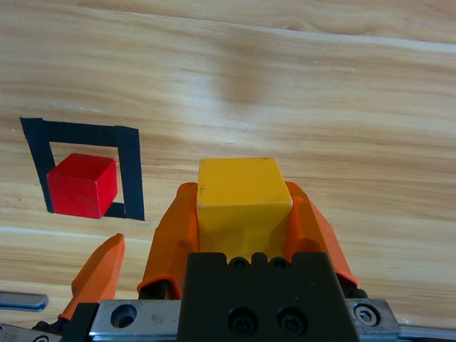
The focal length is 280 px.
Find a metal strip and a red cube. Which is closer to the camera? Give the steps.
Metal strip: at (21, 300), depth ~ 35.5 cm
Red cube: at (82, 185), depth ~ 22.2 cm
Depths: 22.2 < 35.5
Answer: red cube
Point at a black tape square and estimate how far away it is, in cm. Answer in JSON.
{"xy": [129, 164], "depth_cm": 25.8}
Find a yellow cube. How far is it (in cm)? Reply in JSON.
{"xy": [241, 200], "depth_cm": 11.6}
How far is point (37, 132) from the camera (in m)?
0.24
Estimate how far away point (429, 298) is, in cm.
34.4
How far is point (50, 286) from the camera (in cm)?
35.3
